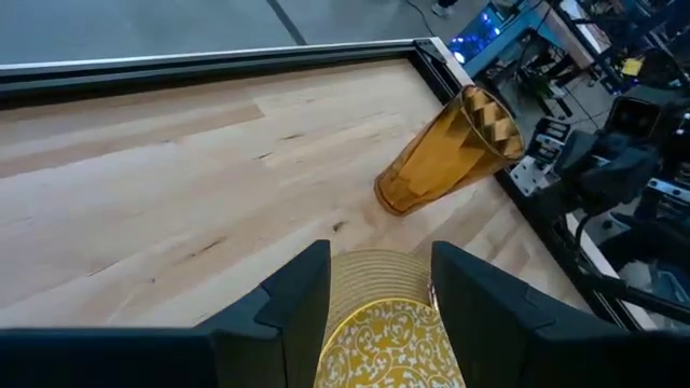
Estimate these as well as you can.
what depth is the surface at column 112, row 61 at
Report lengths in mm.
310
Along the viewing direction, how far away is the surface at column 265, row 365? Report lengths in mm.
47
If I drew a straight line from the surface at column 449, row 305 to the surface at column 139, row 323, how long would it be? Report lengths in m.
0.243
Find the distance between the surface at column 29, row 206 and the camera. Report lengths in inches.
9.6
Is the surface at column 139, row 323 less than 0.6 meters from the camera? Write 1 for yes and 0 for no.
1
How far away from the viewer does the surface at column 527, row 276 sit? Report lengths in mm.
538
